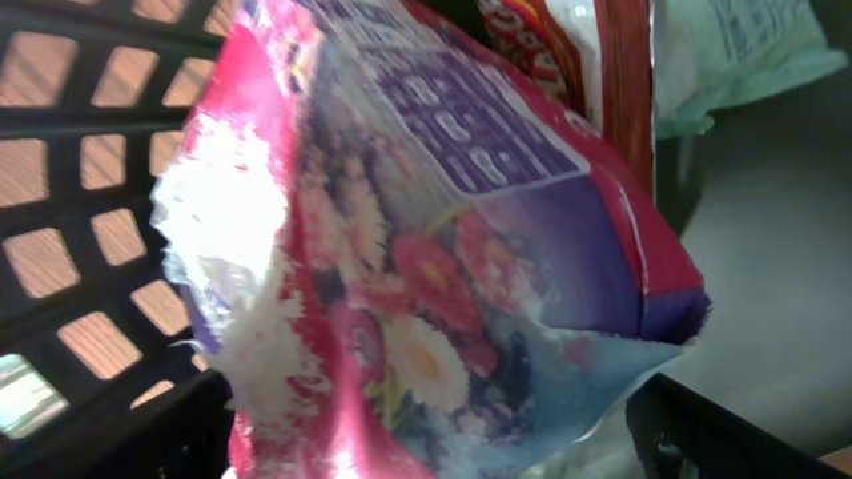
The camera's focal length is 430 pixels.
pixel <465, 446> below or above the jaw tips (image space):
below
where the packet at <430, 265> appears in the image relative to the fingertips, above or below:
above
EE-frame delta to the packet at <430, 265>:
0.00 m right, then 0.04 m up, then 0.02 m back
